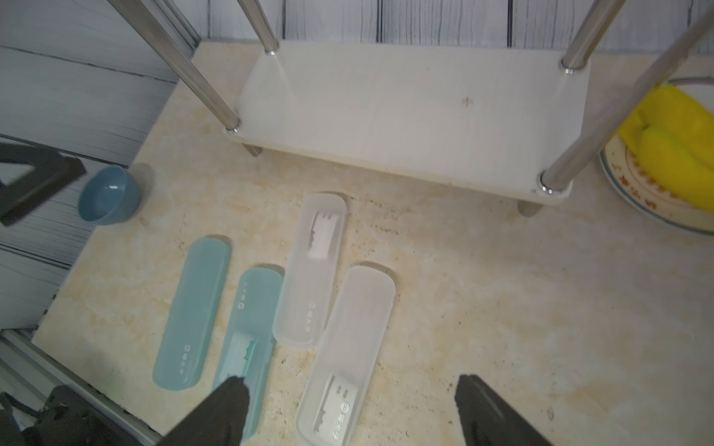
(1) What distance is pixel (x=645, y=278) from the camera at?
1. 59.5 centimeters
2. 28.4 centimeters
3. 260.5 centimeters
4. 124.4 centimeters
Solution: 2. 28.4 centimeters
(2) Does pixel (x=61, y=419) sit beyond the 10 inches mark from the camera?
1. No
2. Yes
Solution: 2. Yes
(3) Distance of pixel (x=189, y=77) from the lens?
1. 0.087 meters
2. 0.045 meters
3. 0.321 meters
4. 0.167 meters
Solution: 3. 0.321 meters
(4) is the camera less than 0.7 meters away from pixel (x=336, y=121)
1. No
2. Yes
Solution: 2. Yes
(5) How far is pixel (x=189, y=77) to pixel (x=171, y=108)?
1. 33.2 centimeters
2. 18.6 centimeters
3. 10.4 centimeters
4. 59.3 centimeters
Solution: 1. 33.2 centimeters
